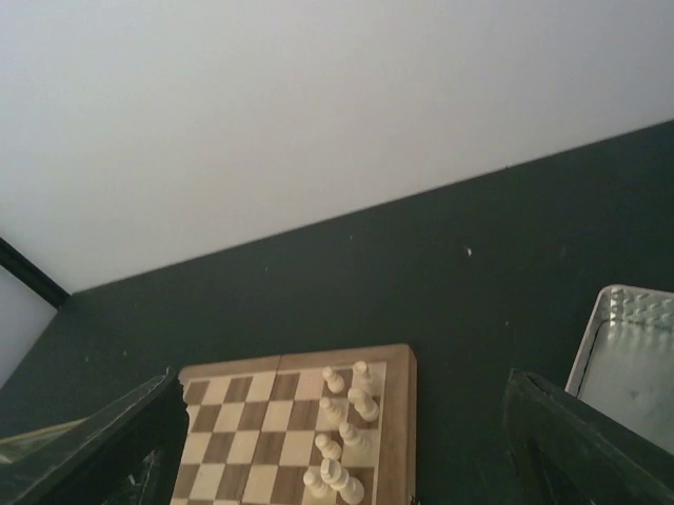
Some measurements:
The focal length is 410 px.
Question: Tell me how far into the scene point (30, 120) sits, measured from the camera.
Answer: 62.2 cm

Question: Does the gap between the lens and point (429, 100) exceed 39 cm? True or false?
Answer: true

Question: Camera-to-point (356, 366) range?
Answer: 36.6 cm

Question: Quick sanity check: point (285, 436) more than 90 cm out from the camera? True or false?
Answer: false

